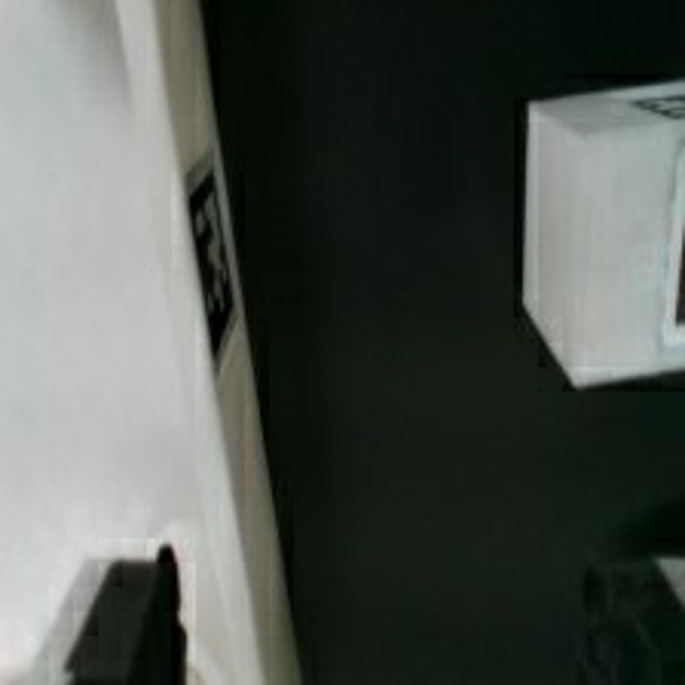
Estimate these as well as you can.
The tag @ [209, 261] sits 104 mm from the camera.
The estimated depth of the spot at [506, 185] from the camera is 123 mm.
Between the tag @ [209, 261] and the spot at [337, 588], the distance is 73 mm.
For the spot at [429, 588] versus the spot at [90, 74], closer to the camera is the spot at [90, 74].
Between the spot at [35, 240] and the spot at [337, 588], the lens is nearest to the spot at [35, 240].
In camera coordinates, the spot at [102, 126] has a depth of 116 mm.
